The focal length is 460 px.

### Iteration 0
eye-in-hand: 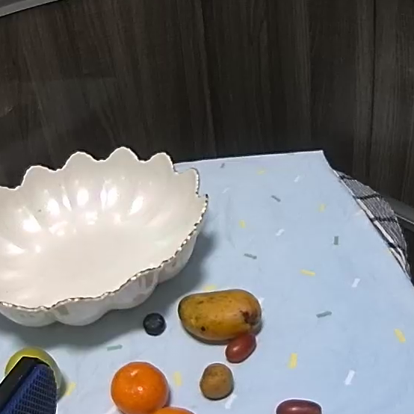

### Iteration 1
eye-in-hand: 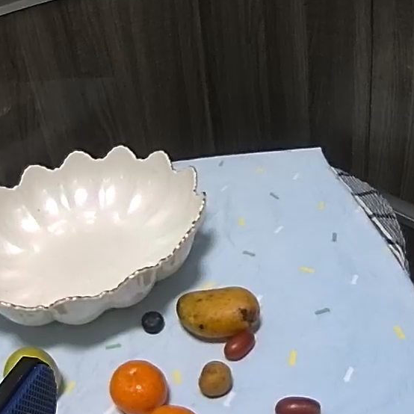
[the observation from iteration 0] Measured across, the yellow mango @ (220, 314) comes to 0.046 meters.
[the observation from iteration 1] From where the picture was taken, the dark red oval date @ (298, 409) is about 0.314 meters away.
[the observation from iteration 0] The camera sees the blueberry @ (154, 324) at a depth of 0.404 meters.
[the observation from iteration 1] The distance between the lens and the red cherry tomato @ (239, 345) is 0.372 meters.
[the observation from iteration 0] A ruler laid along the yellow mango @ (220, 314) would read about 0.070 meters.
